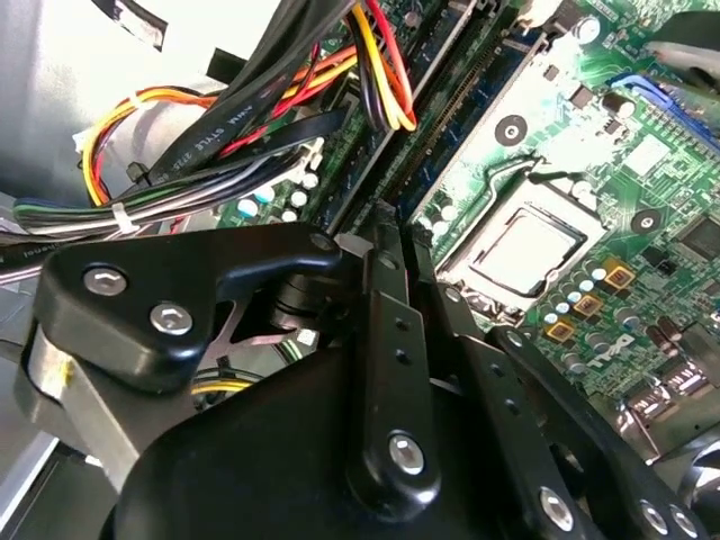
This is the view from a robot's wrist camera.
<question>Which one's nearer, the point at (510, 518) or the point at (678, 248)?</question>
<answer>The point at (510, 518)</answer>
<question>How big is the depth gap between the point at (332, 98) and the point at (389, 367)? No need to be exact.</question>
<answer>Roughly 63 mm</answer>
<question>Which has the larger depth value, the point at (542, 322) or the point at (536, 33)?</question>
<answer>The point at (542, 322)</answer>
